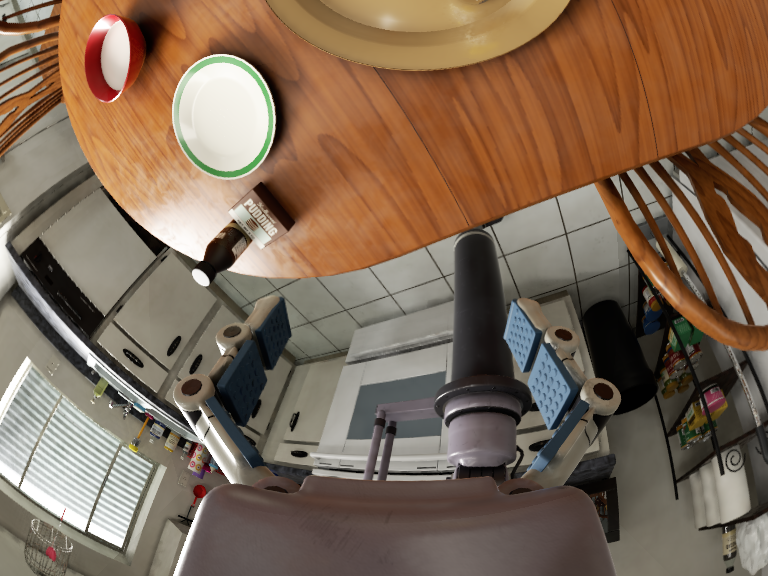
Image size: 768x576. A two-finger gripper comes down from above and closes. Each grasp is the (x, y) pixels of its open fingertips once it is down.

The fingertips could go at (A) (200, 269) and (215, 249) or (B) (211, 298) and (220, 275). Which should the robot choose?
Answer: A

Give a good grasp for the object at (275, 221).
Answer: [[195, 248], [226, 281]]

